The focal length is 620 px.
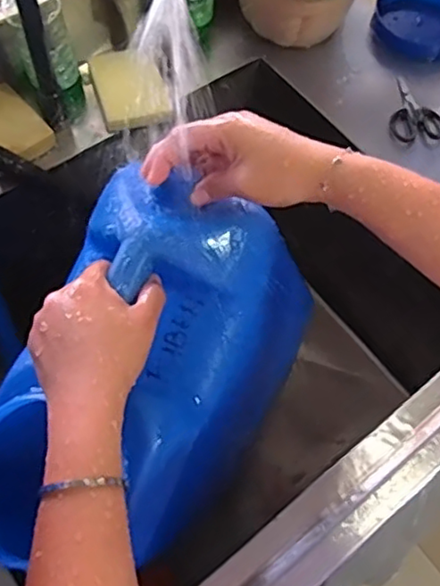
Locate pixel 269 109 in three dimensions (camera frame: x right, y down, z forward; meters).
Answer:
(0.063, -0.232, 0.769)

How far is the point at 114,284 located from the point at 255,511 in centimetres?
55.4

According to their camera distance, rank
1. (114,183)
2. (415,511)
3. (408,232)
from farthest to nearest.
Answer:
1. (415,511)
2. (114,183)
3. (408,232)

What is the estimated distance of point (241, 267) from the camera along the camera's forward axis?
0.493m

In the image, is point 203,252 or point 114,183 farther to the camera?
point 114,183

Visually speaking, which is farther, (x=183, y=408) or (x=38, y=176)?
(x=38, y=176)

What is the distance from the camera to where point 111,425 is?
1.346ft

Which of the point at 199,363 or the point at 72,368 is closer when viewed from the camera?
the point at 72,368

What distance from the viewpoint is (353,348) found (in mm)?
975

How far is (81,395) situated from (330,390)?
2.014 feet

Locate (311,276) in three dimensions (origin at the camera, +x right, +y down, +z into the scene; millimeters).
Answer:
(148, -27, 998)

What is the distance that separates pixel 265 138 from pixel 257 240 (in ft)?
0.313

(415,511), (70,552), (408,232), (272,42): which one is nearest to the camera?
(70,552)

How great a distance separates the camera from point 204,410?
508 mm

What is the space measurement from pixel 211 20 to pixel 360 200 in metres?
0.449

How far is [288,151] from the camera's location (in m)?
0.428

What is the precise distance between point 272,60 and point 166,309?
415mm

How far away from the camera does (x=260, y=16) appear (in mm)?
747

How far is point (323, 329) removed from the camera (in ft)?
3.249

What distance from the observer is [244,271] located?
0.498 metres

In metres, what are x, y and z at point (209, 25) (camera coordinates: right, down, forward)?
(-0.014, -0.338, 0.764)

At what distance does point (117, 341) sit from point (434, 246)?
0.722ft

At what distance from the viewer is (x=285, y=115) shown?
758 mm
